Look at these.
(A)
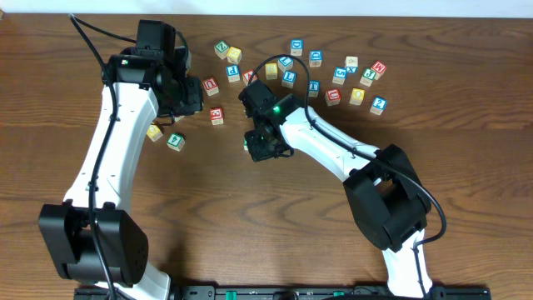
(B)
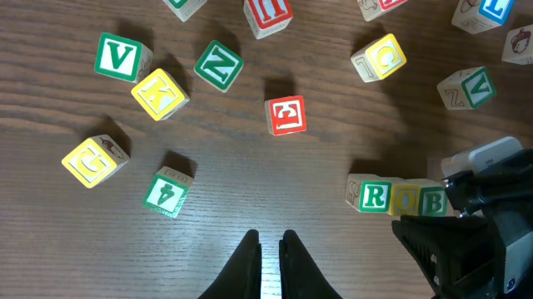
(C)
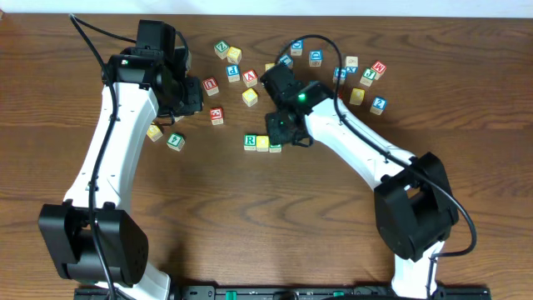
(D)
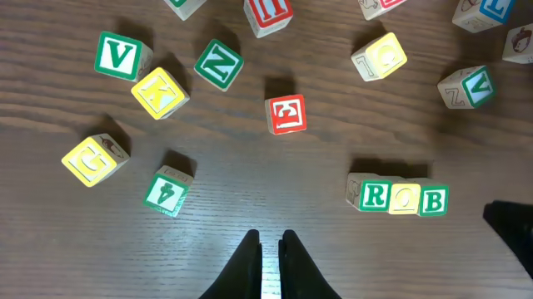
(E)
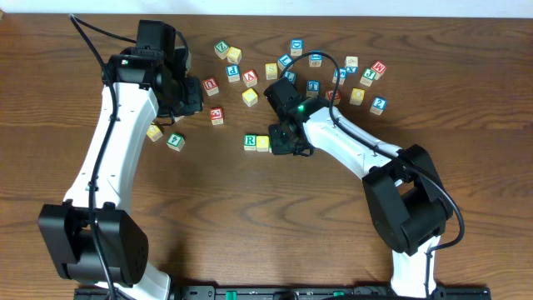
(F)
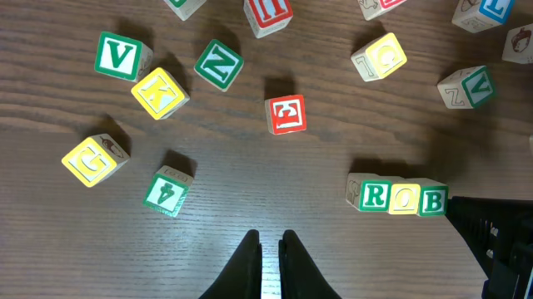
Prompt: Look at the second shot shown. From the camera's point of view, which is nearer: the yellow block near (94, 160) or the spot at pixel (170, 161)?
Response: the yellow block near (94, 160)

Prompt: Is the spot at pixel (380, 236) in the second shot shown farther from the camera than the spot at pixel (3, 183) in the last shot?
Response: yes

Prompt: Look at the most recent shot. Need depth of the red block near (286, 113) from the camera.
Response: about 22.7 cm

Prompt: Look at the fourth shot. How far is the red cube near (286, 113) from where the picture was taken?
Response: about 22.7 cm

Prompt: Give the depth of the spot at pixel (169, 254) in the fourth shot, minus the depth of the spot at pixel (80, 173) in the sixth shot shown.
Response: 5.1 cm

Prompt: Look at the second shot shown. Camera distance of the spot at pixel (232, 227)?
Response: about 26.5 cm

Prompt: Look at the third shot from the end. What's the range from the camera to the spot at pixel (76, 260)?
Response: about 24.8 cm

